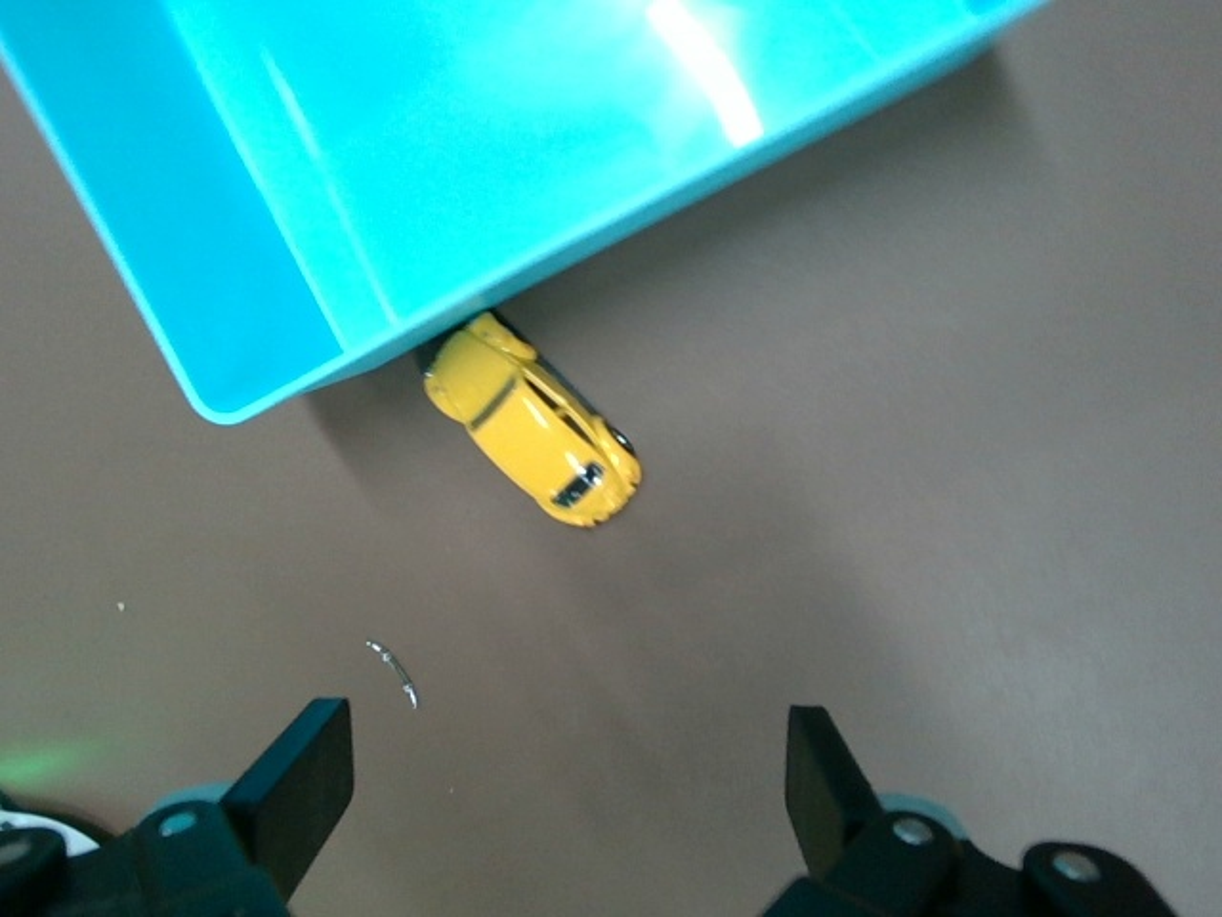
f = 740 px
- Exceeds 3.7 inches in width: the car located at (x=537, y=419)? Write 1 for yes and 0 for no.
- 0
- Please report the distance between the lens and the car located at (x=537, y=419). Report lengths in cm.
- 31.4 centimeters.
